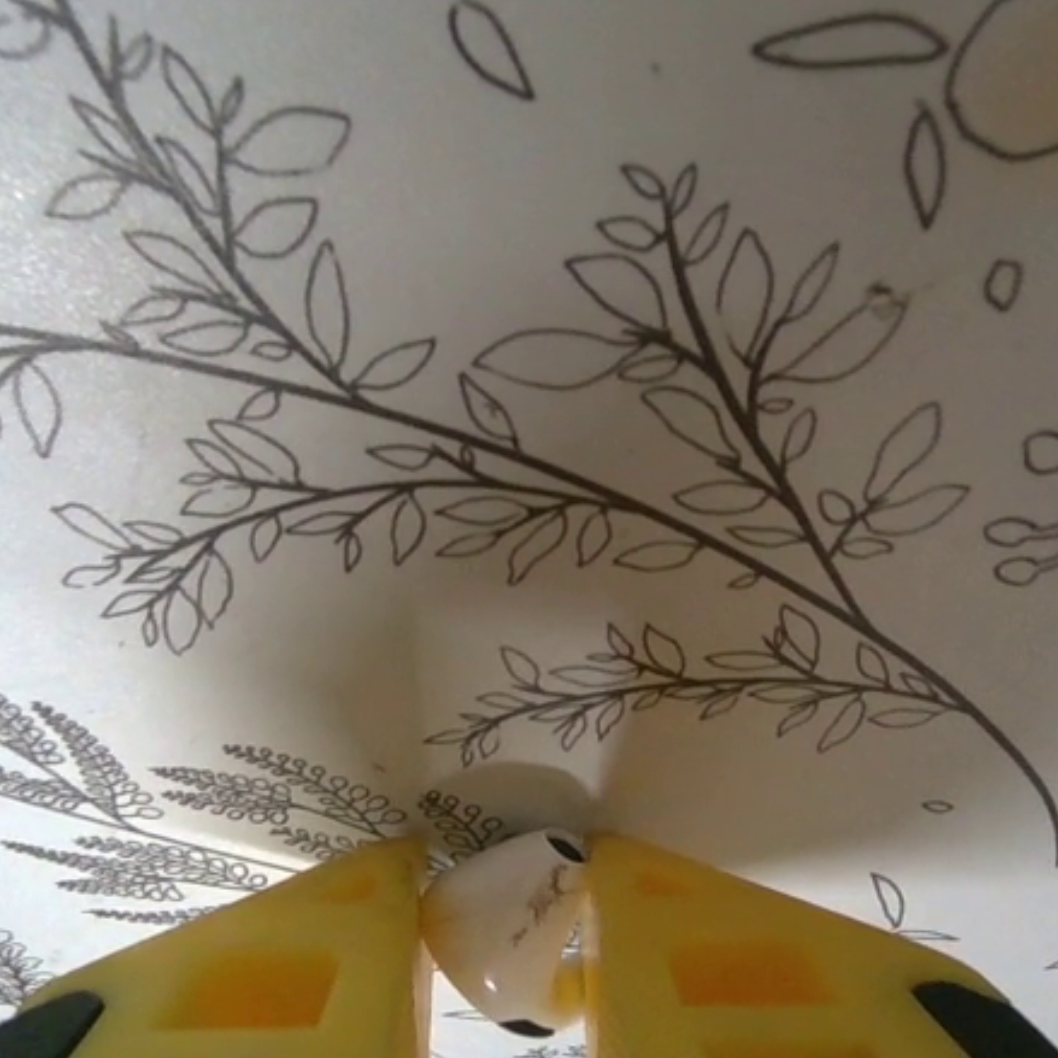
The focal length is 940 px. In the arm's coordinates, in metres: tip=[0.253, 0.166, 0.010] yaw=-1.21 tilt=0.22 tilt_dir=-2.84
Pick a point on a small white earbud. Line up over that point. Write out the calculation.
Small white earbud: at (502, 912)
Spot straight below the gripper: (503, 883)
Gap right in the image ≈ 0.000 m
Gap up in the image ≈ 0.006 m (as if seen from straight overhead; perspective puts the point's pixel below the landing spot)
Image right, in the arm's axes = (cos(yaw), sin(yaw)) = (cos(-1.21), sin(-1.21)) = (0.353, -0.936)
Image up, in the arm's axes = (-sin(yaw), cos(yaw)) = (0.936, 0.353)
Move = gap right × image right + gap up × image up = 0.000 × (0.353, -0.936) + 0.006 × (0.936, 0.353) = (0.006, 0.002) m
Target = tip + move = (0.253, 0.166) + (0.006, 0.002) = (0.259, 0.168) m
Length of the move = √(0.006² + 0.002²) = 0.006 m
Already lined up (within 0.02 m)? 0.006 < 0.02, so yes
